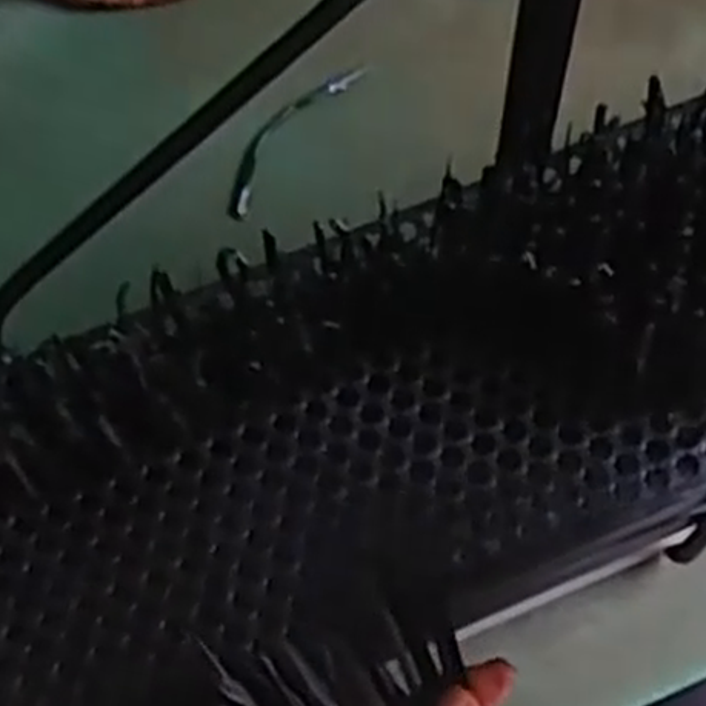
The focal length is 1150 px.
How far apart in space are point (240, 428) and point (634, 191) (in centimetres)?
15.5

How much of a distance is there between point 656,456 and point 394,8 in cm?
28.8

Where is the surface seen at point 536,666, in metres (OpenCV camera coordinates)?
(0.070, 0.120, 0.438)

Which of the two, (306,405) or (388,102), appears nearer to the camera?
(306,405)

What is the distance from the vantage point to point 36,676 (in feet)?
1.176

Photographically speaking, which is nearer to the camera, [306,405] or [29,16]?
[306,405]

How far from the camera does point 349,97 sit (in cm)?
56.5

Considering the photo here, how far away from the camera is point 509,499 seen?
38.4 centimetres

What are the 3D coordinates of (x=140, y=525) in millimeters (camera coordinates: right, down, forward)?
(-71, 58, 383)

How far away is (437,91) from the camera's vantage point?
580 millimetres

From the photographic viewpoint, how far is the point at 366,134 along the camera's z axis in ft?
1.865

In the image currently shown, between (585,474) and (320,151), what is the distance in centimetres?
23.9

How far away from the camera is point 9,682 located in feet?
1.173

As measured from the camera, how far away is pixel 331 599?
0.369 meters

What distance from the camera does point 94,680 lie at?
1.173 ft

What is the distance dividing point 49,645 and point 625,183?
0.240 m

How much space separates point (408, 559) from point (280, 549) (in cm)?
4.2

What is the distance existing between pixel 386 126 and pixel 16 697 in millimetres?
332

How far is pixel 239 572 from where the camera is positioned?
37.5 cm

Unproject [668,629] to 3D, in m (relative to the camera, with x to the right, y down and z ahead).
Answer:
(0.123, 0.108, 0.445)
